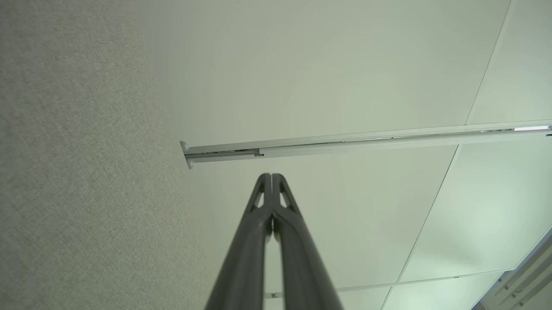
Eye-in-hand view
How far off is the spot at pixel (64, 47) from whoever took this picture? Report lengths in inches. ~6.0 in
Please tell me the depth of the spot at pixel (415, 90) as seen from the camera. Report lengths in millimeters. ~645 mm
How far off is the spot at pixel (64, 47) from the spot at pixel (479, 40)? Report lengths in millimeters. ~894 mm
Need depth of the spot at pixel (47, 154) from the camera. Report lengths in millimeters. ~133 mm
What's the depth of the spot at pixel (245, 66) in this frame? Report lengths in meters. ~0.610 m
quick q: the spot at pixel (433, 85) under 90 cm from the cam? yes
